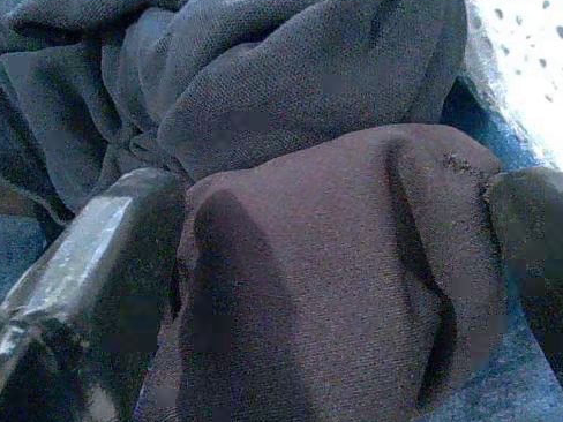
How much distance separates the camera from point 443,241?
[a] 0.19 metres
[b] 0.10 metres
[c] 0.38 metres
b

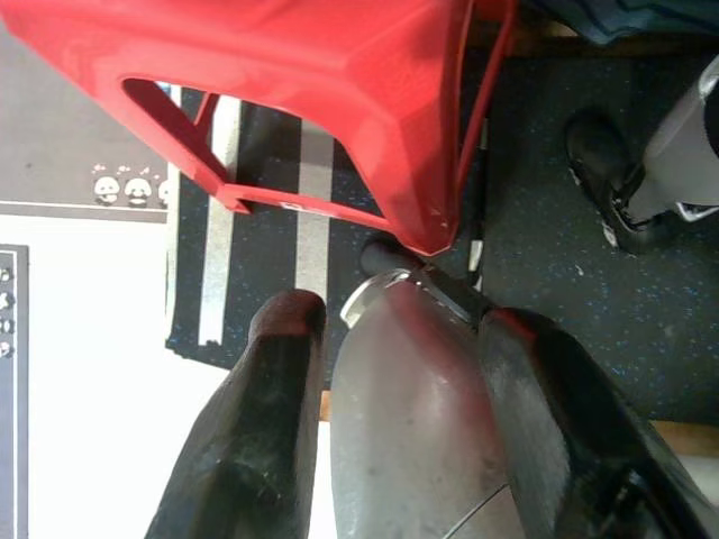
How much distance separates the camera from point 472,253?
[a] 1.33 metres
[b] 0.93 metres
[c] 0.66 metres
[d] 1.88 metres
c

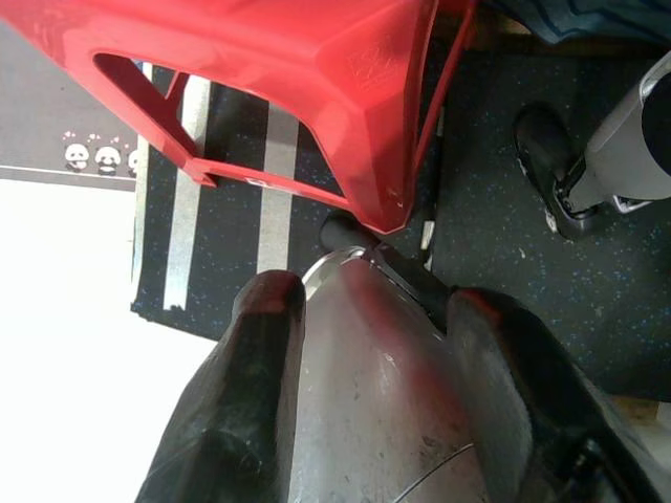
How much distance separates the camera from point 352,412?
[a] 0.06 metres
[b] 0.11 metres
b

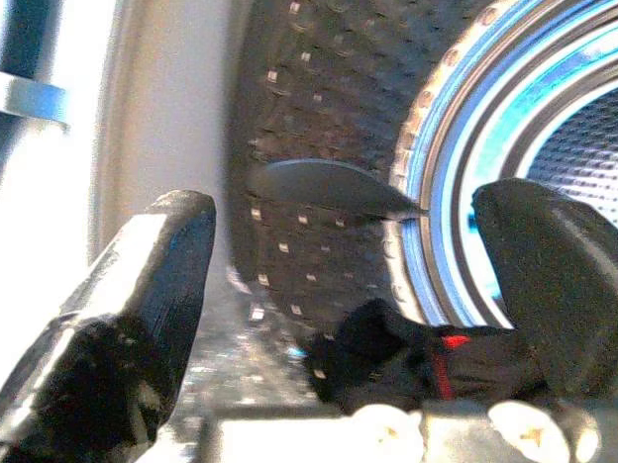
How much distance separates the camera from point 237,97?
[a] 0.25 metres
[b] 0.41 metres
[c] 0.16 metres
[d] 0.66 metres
a

